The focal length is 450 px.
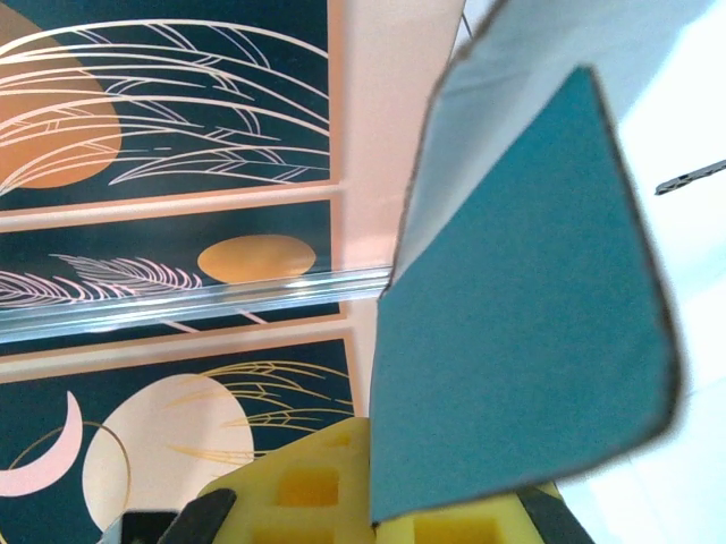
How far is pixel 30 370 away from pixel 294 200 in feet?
1.756

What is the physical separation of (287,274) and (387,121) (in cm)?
36.5

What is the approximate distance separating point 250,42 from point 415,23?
0.137 metres

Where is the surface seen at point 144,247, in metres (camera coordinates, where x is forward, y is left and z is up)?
(0.613, 0.300, 0.040)

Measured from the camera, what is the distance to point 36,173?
45.5 cm

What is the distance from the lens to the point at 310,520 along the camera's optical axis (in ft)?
0.188

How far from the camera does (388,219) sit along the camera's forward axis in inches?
25.47

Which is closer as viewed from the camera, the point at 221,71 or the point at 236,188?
the point at 221,71

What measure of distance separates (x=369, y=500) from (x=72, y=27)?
40.5cm

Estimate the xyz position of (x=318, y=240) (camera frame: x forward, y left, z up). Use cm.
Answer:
(67.2, 6.7, 5.4)

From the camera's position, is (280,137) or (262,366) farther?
(262,366)

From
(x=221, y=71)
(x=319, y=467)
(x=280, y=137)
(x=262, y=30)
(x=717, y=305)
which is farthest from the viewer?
(x=280, y=137)

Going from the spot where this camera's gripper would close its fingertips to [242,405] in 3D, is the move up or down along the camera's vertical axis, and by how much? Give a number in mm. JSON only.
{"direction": "down", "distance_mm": 171}

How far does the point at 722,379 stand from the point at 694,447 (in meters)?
0.037

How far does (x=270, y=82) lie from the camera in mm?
400

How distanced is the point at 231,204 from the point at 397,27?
0.292 metres

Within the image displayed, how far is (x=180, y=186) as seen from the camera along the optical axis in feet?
1.672

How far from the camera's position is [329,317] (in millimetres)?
780

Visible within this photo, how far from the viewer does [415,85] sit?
1.408ft

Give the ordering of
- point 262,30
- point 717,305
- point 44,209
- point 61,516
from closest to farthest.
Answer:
point 717,305
point 262,30
point 44,209
point 61,516

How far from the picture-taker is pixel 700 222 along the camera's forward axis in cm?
17.1

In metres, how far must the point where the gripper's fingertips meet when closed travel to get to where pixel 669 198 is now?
0.168

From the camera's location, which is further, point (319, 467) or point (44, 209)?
point (44, 209)

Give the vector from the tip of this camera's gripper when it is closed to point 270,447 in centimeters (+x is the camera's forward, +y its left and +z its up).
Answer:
(59.7, 14.4, -22.9)

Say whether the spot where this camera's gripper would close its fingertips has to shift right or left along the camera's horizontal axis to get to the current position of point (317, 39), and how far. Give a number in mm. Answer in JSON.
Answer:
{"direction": "left", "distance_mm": 40}

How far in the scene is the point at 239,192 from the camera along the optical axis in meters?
0.538

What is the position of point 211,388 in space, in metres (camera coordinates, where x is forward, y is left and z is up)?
(0.721, 0.244, -0.180)
